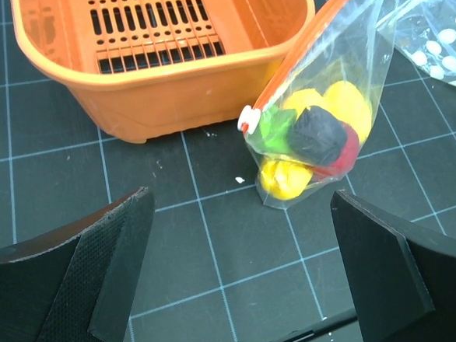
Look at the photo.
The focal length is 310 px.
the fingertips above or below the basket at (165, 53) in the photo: below
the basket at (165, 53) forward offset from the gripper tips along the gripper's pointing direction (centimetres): 32
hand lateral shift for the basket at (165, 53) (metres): 0.12 to the left
